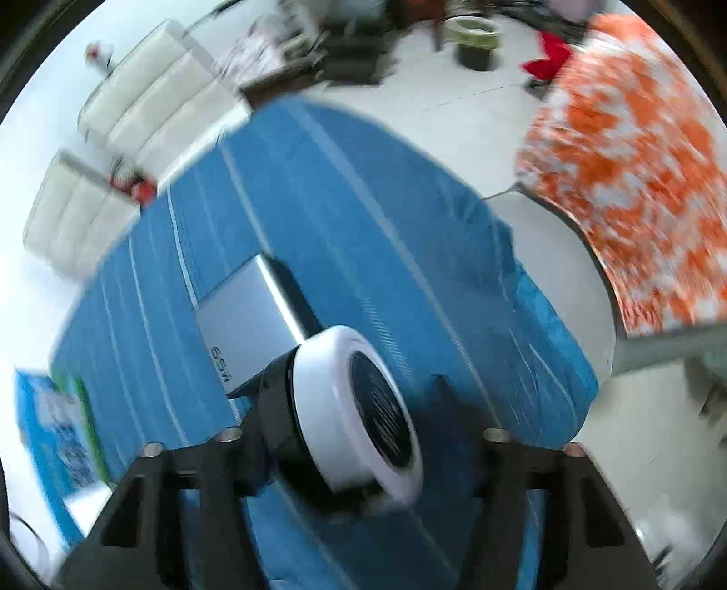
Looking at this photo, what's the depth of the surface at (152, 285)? Roughly 18.6 centimeters
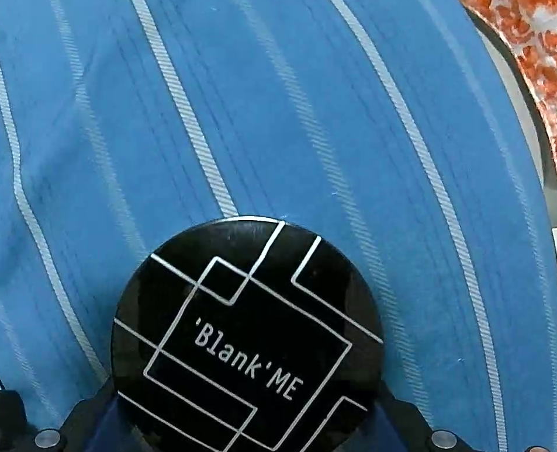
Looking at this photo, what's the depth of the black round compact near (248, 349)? Roughly 9.1 centimeters
